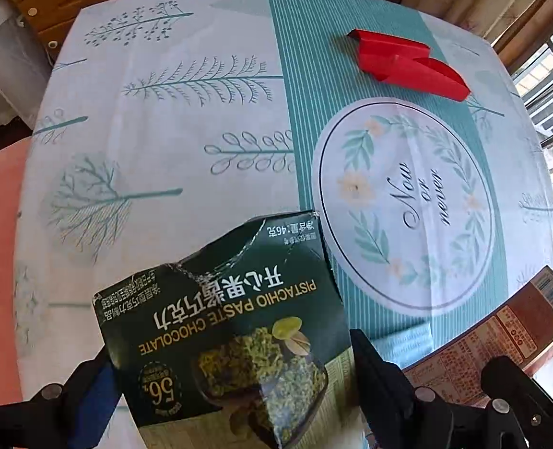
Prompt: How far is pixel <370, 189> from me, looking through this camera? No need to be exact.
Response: 251 mm

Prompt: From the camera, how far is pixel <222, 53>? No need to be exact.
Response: 268 mm

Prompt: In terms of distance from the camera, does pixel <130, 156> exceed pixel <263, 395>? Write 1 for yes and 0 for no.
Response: 1

